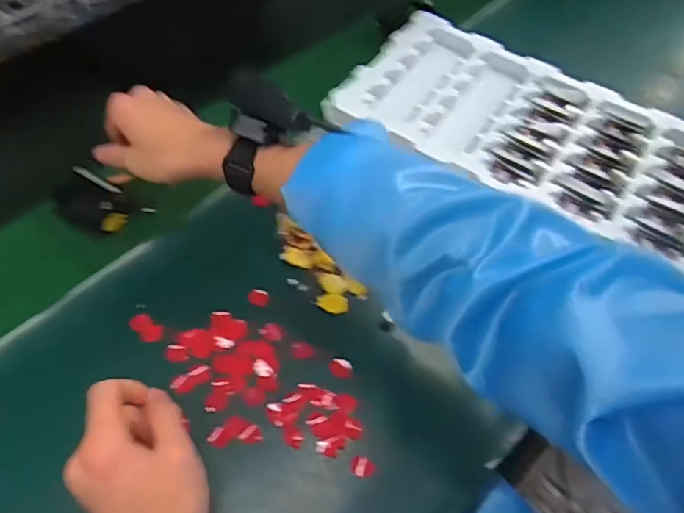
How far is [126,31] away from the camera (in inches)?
33.40

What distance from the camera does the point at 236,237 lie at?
53.5 centimetres

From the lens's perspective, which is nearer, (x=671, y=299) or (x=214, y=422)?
(x=671, y=299)

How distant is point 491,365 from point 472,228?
3.56 inches

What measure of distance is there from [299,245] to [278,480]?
0.711 feet

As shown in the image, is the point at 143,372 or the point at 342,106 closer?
the point at 143,372

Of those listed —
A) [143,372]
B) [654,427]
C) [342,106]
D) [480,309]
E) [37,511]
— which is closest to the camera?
[654,427]

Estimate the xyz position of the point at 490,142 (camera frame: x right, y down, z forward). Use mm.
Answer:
(172, -134, 657)

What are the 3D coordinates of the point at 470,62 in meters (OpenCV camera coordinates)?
(0.170, -0.261, 0.744)

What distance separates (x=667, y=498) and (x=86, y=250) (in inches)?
19.41

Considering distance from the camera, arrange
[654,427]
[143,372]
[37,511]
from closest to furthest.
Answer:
1. [654,427]
2. [37,511]
3. [143,372]

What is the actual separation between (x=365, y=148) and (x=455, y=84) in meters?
0.35

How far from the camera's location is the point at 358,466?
1.371 feet

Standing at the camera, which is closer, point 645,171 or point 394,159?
point 394,159

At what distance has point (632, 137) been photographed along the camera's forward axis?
662mm

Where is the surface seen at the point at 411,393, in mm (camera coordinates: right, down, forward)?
(71, 145, 589)

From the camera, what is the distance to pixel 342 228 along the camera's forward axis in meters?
0.39

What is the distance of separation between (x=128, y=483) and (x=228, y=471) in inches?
5.00

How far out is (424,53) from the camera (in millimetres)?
722

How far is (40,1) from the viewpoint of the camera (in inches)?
25.78

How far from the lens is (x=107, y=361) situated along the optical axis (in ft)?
1.43

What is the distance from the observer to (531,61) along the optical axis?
74.4cm

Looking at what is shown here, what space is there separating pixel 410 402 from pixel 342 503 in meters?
0.20
